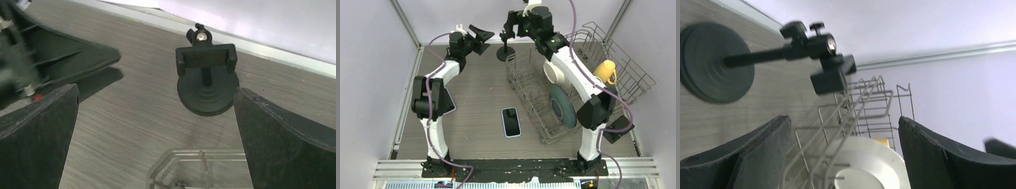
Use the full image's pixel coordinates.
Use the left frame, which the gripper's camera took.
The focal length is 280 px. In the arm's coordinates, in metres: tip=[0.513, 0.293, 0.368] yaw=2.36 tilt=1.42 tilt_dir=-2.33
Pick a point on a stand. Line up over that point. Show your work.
Stand: pixel (208, 95)
Going straight down, the gripper lands at: (198, 180)
Gap right in the picture ~ 0.028 m
Gap up in the picture ~ 0.134 m
Picture right, in the arm's axes = (cos(yaw), sin(yaw)) = (cos(2.36), sin(2.36)) = (-0.710, 0.704)
Picture up, in the arm's axes = (-sin(yaw), cos(yaw)) = (-0.704, -0.710)
Move = gap right * picture right + gap up * picture up = 0.028 * (-0.710, 0.704) + 0.134 * (-0.704, -0.710) = (-0.114, -0.075) m
Target = tip + move = (0.513, 0.293) + (-0.114, -0.075) = (0.399, 0.218) m
Length of the move = sqrt((-0.114)**2 + (-0.075)**2) = 0.136 m
Lined up already (within 0.02 m)? 0.136 >= 0.02, so no
